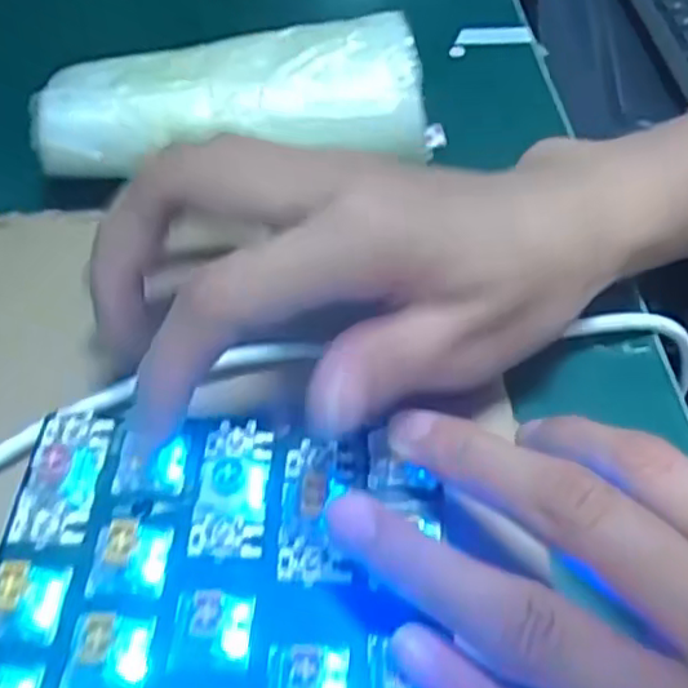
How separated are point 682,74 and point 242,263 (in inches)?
19.20

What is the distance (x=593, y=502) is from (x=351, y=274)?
6.6 cm

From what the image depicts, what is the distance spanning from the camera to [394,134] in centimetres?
25.3

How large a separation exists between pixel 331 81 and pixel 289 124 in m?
0.02

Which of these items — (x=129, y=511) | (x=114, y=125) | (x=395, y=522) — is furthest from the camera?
(x=114, y=125)

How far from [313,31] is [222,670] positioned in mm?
210

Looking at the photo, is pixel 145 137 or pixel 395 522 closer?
pixel 395 522

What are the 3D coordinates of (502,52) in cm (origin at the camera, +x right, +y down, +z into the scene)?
(7.2, -13.2, 33.8)

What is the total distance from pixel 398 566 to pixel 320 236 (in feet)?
0.22

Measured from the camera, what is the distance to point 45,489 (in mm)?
169

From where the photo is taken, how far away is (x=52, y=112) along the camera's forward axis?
249mm

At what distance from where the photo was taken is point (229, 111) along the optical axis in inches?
9.72

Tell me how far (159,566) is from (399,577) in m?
0.05

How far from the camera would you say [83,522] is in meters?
0.17

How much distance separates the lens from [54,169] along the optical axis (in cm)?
25.2

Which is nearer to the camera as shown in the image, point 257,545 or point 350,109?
point 257,545

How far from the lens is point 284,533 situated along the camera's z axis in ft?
0.54

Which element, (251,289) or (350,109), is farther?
(350,109)

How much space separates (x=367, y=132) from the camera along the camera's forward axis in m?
0.25

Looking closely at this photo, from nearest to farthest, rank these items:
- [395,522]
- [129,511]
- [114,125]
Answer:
[395,522] → [129,511] → [114,125]

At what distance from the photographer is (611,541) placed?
136 mm

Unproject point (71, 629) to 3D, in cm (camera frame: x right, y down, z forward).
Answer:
(-5.4, 5.6, 15.2)

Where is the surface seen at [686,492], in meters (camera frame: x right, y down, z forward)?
(0.067, 0.029, 0.147)
